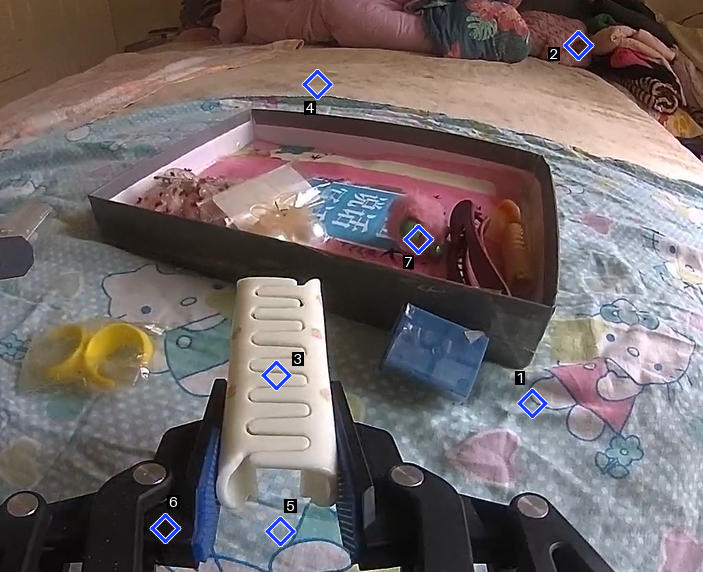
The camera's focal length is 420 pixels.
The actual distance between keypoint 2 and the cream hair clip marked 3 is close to 1.849 m.
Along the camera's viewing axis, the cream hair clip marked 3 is 0.103 m out.
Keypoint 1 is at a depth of 0.185 m.
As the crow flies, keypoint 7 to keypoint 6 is 0.214 m.
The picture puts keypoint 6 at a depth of 0.060 m.
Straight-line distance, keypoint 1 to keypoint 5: 0.127 m.
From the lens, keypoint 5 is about 0.137 m away.
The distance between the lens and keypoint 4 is 0.669 m.
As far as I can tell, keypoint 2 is 1.330 m from the camera.
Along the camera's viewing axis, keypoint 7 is 0.249 m out.
